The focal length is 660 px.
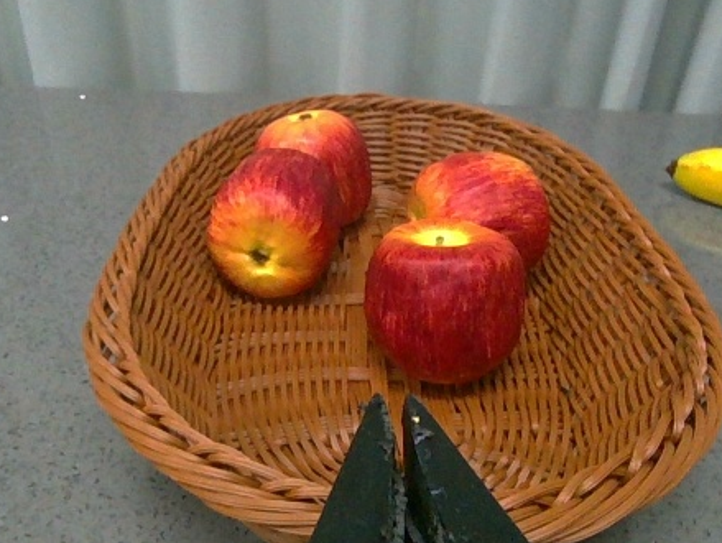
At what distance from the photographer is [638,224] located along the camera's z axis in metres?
0.31

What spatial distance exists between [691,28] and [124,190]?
21.44 inches

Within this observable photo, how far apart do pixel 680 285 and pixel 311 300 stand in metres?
0.17

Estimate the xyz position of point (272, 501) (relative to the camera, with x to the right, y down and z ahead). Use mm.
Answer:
(-24, 61, 173)

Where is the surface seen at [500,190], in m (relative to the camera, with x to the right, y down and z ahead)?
(0.066, -0.039, 0.315)

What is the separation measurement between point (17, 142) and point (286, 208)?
1.124ft

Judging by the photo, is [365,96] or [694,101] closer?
[365,96]

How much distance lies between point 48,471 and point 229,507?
122 millimetres

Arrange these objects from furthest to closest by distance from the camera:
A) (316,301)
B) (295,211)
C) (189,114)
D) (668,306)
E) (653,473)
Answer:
(189,114) → (316,301) → (295,211) → (668,306) → (653,473)

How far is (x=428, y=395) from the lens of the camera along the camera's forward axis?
285 millimetres

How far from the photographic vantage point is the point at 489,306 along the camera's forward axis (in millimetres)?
258

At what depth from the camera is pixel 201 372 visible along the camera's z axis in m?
0.28

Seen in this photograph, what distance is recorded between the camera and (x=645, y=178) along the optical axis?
1.706ft

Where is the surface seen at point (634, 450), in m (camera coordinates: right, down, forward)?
(0.078, 0.051, 0.192)

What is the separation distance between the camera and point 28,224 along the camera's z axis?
41.7 centimetres

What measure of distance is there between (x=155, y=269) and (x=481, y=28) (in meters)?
0.47

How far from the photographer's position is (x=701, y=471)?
0.906ft

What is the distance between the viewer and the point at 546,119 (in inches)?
24.71

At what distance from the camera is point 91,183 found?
0.47 meters

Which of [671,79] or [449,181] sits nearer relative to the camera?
[449,181]

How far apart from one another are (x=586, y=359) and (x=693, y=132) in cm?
41.3

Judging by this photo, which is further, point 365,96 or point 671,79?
point 671,79

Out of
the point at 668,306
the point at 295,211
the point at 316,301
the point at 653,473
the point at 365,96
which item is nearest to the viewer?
the point at 653,473
